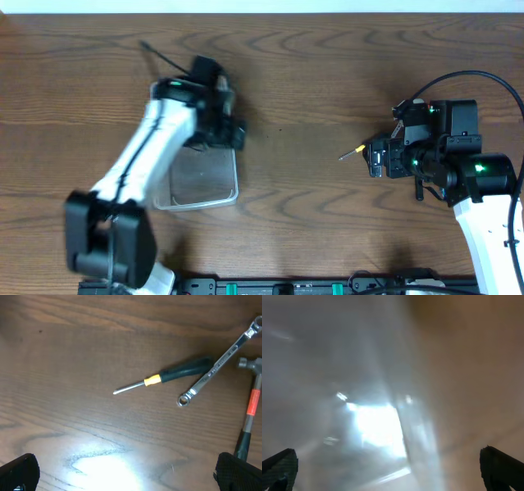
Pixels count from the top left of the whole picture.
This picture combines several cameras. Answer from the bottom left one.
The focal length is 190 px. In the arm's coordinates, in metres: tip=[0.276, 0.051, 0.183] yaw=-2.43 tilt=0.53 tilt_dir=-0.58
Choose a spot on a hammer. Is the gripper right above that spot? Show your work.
Hammer: pixel (254, 391)
Spot straight below the gripper: (144, 432)
Offset right in the picture ≈ 0.148 m
Offset up in the picture ≈ 0.058 m
Picture right, in the arm's axes = (cos(yaw), sin(yaw)) = (cos(-2.43), sin(-2.43)) = (-0.757, -0.653)
Picture up, in the arm's axes = (-sin(yaw), cos(yaw)) = (0.653, -0.757)
Move = offset right × picture right + offset up × picture up = 0.148 × (-0.757, -0.653) + 0.058 × (0.653, -0.757) = (-0.074, -0.141) m
New position = tip + move = (0.276, 0.051) + (-0.074, -0.141) = (0.202, -0.090) m
Distance to move = √((-0.074)² + (-0.141)²) = 0.159 m
Lined up (within 0.02 m)? 0.159 ≥ 0.02, so no
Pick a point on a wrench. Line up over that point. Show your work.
Wrench: pixel (222, 359)
Spot straight below the gripper: (144, 432)
Offset right in the picture ≈ 0.110 m
Offset up in the picture ≈ 0.105 m
Picture right, in the arm's axes = (cos(yaw), sin(yaw)) = (cos(-2.43), sin(-2.43)) = (-0.757, -0.653)
Picture up, in the arm's axes = (-sin(yaw), cos(yaw)) = (0.653, -0.757)
Move = offset right × picture right + offset up × picture up = 0.110 × (-0.757, -0.653) + 0.105 × (0.653, -0.757) = (-0.015, -0.151) m
New position = tip + move = (0.276, 0.051) + (-0.015, -0.151) = (0.261, -0.100) m
Distance to move = √((-0.015)² + (-0.151)²) = 0.152 m
Lined up to begin with (within 0.02 m)? 0.152 ≥ 0.02, so no
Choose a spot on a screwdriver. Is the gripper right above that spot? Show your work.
Screwdriver: pixel (172, 374)
Spot straight below the gripper: (144, 432)
Offset right in the picture ≈ 0.041 m
Offset up in the picture ≈ 0.084 m
Picture right, in the arm's axes = (cos(yaw), sin(yaw)) = (cos(-2.43), sin(-2.43)) = (-0.757, -0.653)
Picture up, in the arm's axes = (-sin(yaw), cos(yaw)) = (0.653, -0.757)
Move = offset right × picture right + offset up × picture up = 0.041 × (-0.757, -0.653) + 0.084 × (0.653, -0.757) = (0.024, -0.090) m
New position = tip + move = (0.276, 0.051) + (0.024, -0.090) = (0.300, -0.039) m
Distance to move = √(0.024² + (-0.090)²) = 0.093 m
Lined up (within 0.02 m)? 0.093 ≥ 0.02, so no
